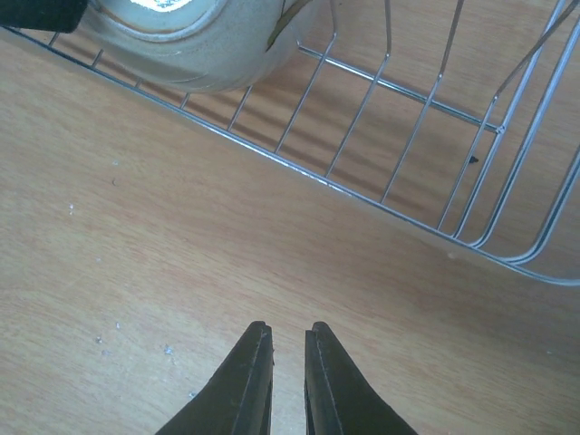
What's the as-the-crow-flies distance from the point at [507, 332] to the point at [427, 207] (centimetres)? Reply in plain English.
Estimated: 7.8 centimetres.
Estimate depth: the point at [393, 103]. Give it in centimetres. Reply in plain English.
Its depth is about 21.3 centimetres.
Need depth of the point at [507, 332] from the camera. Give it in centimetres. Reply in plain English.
Approximately 18.9 centimetres.
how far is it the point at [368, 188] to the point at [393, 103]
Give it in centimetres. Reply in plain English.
Somewhere around 5.5 centimetres.
